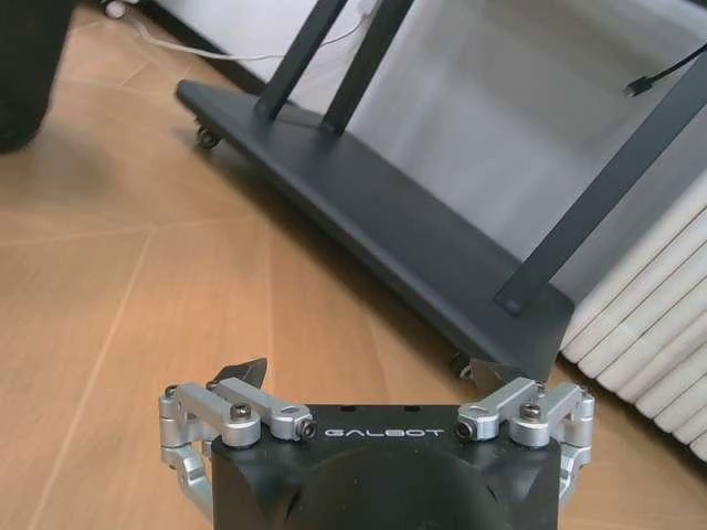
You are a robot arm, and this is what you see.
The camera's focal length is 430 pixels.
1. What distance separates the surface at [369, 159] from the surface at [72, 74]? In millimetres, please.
About 538 millimetres.
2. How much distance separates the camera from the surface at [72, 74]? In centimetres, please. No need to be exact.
Close to 71 centimetres.
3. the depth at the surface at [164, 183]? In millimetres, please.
Depth: 580 millimetres.
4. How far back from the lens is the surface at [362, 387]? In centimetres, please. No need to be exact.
45 centimetres or so.
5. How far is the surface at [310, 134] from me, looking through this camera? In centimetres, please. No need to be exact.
81 centimetres or so.
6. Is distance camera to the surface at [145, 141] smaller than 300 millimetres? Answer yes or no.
No.
